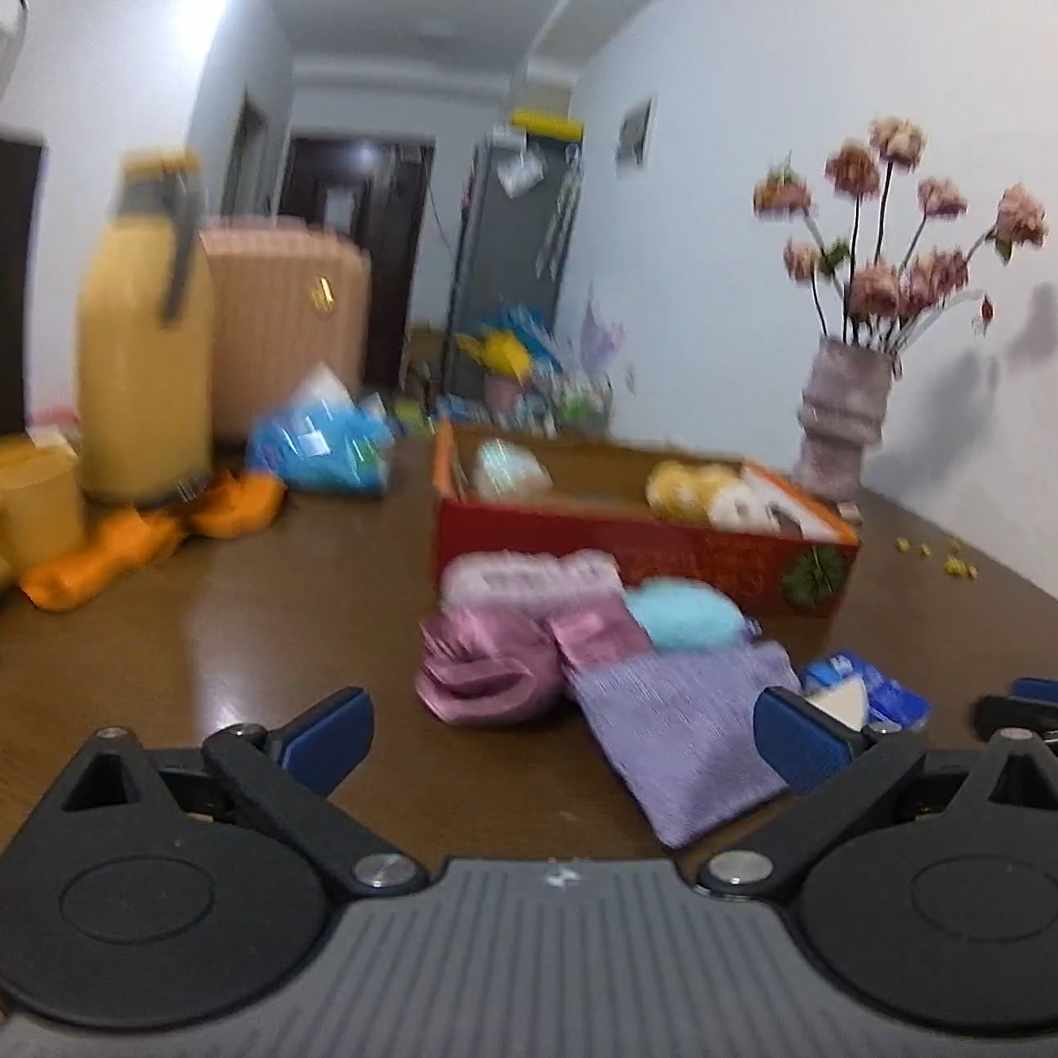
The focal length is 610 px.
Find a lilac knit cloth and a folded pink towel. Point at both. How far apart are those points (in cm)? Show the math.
Lilac knit cloth: at (673, 725), depth ~ 26.3 cm
Folded pink towel: at (531, 574), depth ~ 33.9 cm
Offset across the image ~ 9.4 cm
Depth offset = 33.9 - 26.3 = 7.6 cm
Straight-line distance = sqrt(offset across the image**2 + depth offset**2) = sqrt(9.4**2 + 7.6**2) = 12.1 cm
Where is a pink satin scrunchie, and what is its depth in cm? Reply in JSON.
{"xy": [481, 662], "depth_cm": 28.8}
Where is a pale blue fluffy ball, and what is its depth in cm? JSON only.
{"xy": [685, 615], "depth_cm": 36.4}
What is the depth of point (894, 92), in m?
0.84
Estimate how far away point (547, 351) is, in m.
2.67
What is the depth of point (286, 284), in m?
0.55
